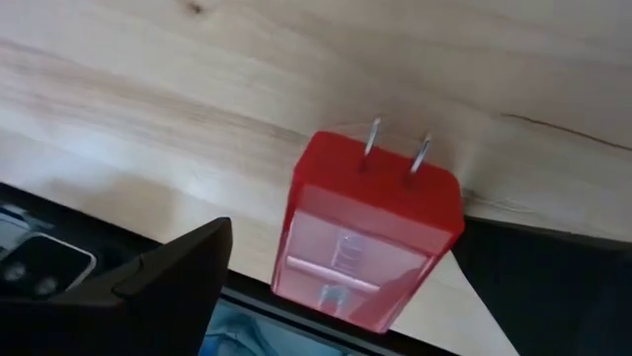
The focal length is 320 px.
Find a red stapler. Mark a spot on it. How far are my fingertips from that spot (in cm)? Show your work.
Where the fingertips would meet: at (346, 231), depth: about 10.9 cm
Red stapler: at (366, 232), depth: about 8.5 cm
Ahead = object depth - fingertip depth = 8.5 - 10.9 = -2.4 cm
Right of the fingertips: about 0.3 cm
Down from the fingertips: about -0.4 cm
Straight-line distance = sqrt(ahead^2 + right^2 + down^2) = sqrt((-2.4)^2 + 0.3^2 + (-0.4)^2) = 2.5 cm
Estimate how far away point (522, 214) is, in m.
0.098
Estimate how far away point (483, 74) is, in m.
0.079
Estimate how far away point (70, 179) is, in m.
0.159
